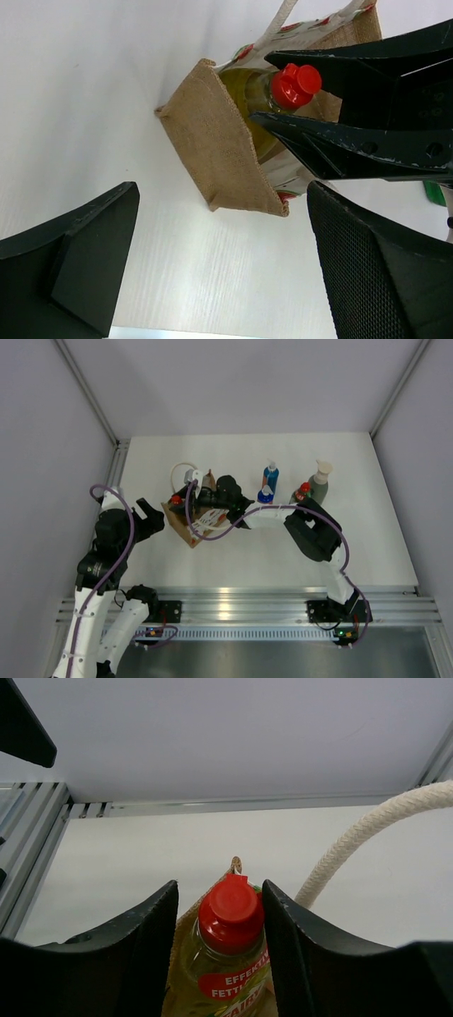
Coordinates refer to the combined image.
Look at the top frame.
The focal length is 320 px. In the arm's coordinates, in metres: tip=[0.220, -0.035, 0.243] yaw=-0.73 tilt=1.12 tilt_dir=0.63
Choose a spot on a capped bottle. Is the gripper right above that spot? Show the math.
Capped bottle: at (294, 86)
Going straight down, the gripper lands at: (142, 204)
Gap right in the picture ~ 0.068 m
Gap up in the picture ~ 0.074 m
Picture right, in the arm's axes = (cos(yaw), sin(yaw)) = (cos(-0.73), sin(-0.73)) = (0.745, -0.667)
Picture up, in the arm's axes = (-sin(yaw), cos(yaw)) = (0.667, 0.745)
Move = gap right * picture right + gap up * picture up = 0.068 * (0.745, -0.667) + 0.074 * (0.667, 0.745) = (0.100, 0.010) m
New position = tip + move = (0.220, -0.035) + (0.100, 0.010) = (0.320, -0.025) m
Length of the move = sqrt(0.100**2 + 0.010**2) = 0.100 m
Lined up (within 0.02 m)? 0.100 >= 0.02, so no
